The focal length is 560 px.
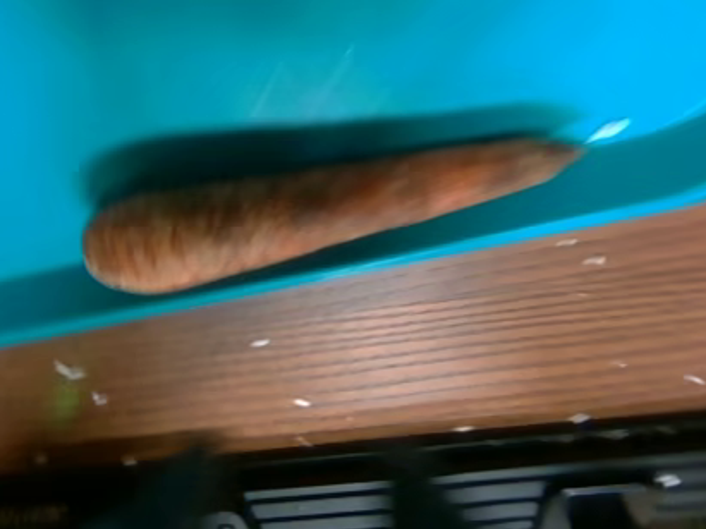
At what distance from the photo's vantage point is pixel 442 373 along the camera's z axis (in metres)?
0.213

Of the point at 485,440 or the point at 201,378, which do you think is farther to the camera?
the point at 485,440

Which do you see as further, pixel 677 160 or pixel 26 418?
pixel 26 418

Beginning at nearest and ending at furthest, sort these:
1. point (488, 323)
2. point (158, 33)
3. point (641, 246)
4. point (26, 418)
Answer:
point (158, 33), point (641, 246), point (488, 323), point (26, 418)

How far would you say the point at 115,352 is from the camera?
19.3 cm

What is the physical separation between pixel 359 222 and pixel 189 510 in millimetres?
77

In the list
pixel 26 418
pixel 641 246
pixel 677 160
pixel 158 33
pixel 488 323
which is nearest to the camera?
pixel 158 33

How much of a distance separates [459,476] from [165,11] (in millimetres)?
207

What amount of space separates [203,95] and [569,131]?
0.294 feet

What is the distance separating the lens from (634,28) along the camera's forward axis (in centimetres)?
12.6

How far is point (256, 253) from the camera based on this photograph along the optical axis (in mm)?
134

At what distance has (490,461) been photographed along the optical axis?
241 mm

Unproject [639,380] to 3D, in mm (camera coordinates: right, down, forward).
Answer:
(109, 45, 224)

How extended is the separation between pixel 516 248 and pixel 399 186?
5.5cm

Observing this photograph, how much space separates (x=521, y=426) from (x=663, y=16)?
0.555 ft

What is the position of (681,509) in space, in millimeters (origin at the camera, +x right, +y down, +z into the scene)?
(145, 109, 260)

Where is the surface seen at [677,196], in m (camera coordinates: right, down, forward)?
(0.077, -0.016, 0.141)

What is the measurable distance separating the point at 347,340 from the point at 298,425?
0.058 meters

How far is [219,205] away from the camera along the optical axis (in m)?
0.131

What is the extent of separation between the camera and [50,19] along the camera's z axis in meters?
0.113

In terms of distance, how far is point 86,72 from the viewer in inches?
4.82

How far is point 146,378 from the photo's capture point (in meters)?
0.205

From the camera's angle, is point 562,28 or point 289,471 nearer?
point 562,28
